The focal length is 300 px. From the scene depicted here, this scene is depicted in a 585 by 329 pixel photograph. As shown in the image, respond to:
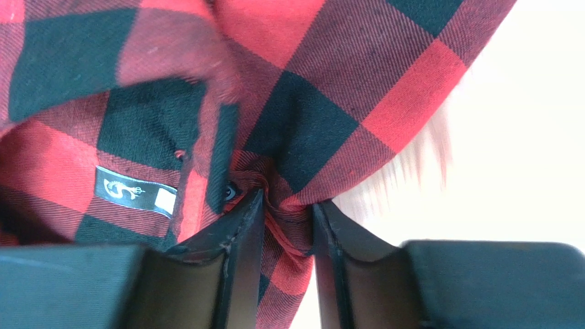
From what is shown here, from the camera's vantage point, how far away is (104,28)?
9.6cm

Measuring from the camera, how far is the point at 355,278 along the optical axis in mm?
51

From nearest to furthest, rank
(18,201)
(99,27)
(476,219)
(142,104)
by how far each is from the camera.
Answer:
(99,27)
(142,104)
(18,201)
(476,219)

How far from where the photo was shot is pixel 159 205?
0.462 feet

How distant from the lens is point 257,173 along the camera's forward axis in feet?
0.453

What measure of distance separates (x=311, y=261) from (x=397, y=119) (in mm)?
81

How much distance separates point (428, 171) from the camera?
154 millimetres

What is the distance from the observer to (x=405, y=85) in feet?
0.370

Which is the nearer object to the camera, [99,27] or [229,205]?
[99,27]

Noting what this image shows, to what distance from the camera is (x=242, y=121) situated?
0.128 m

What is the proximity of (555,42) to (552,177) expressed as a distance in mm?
69

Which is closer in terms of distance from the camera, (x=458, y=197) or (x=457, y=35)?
(x=457, y=35)

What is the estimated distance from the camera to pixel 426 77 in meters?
0.112

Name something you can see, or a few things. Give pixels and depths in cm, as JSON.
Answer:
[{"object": "shirt", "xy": [322, 61], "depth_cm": 11.6}]

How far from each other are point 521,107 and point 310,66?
0.106 metres

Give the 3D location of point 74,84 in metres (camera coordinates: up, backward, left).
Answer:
(0.028, -0.102, 0.075)

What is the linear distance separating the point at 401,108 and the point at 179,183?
3.97 inches

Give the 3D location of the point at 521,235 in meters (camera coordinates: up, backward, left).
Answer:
(-0.041, -0.167, -0.134)
